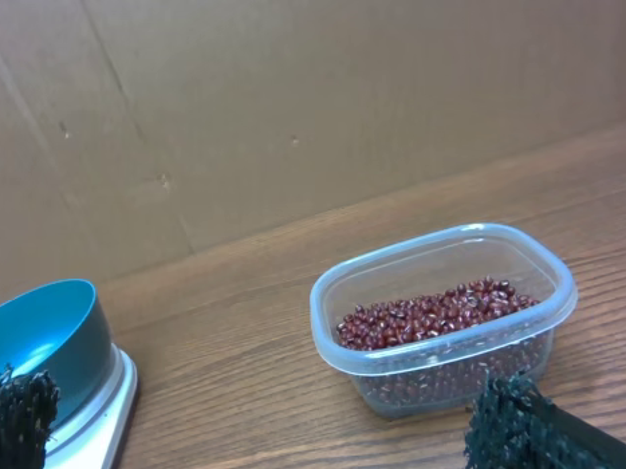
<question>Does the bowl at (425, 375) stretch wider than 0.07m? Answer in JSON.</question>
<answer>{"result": true}</answer>
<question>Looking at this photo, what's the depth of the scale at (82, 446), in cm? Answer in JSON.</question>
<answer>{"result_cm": 33.8}</answer>
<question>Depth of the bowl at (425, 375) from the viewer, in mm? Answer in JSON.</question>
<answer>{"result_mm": 259}</answer>
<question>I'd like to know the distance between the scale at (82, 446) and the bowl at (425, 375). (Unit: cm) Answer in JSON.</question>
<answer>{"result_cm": 26.5}</answer>
